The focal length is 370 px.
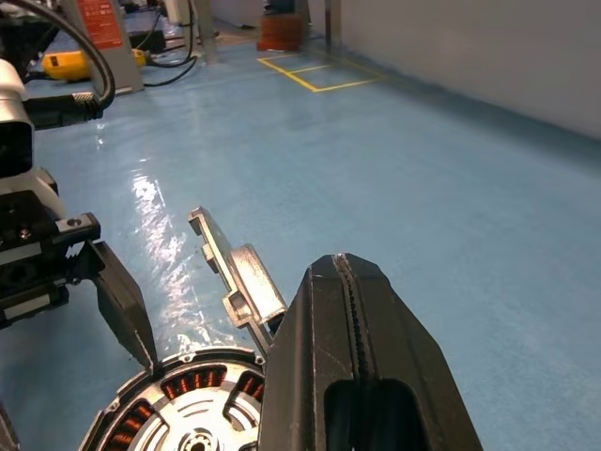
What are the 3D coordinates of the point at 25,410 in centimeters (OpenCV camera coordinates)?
(-14.3, 9.7, 19.4)

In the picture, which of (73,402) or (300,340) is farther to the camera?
(73,402)

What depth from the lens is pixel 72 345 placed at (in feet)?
0.74

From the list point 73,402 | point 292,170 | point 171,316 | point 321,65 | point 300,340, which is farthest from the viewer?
point 321,65

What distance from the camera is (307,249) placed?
29.4cm

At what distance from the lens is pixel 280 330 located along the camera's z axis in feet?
0.24

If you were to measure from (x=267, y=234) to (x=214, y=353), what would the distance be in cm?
14.6

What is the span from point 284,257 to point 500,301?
5.97 inches

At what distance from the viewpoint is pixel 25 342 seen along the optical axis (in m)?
0.23

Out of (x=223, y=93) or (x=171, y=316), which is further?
(x=223, y=93)

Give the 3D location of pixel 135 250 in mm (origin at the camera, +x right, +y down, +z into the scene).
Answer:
(-130, 20, 301)

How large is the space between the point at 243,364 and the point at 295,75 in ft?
2.19

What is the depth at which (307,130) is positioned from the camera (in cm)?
49.5

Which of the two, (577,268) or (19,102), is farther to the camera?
(577,268)

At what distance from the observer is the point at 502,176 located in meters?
0.37

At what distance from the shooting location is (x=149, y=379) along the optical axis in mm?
165

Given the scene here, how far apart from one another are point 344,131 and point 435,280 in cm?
28.2

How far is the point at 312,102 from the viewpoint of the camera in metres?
0.59

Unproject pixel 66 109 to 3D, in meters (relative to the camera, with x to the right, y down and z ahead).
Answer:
(-0.110, -0.056, 0.176)

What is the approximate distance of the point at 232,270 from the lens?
134 mm

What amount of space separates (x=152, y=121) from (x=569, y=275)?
53.3 centimetres

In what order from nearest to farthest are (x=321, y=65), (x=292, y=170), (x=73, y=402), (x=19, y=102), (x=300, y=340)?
1. (x=300, y=340)
2. (x=19, y=102)
3. (x=73, y=402)
4. (x=292, y=170)
5. (x=321, y=65)
